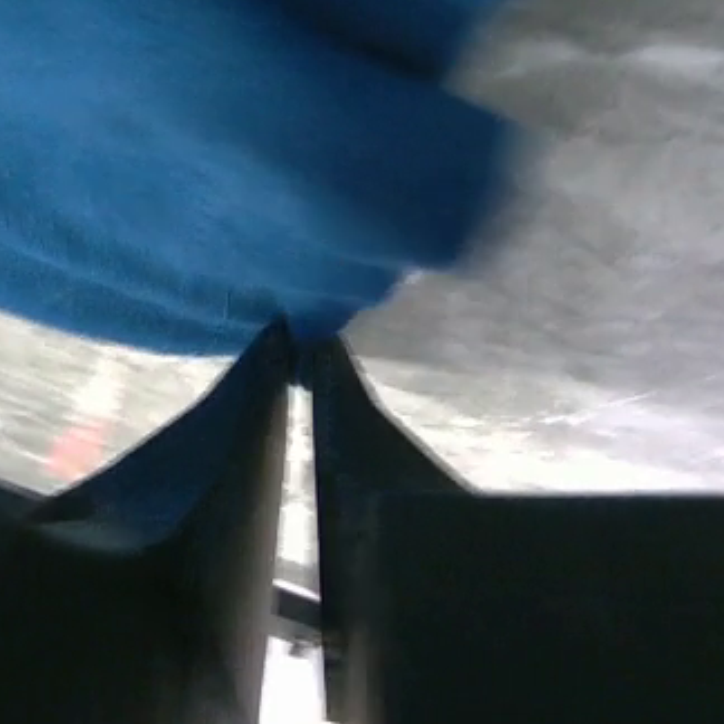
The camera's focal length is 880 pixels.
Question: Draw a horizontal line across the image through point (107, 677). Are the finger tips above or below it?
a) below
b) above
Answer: b)

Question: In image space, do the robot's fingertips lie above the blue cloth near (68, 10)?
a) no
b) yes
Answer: a)

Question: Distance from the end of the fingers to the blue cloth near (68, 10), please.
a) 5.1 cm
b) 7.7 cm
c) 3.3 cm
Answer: b)

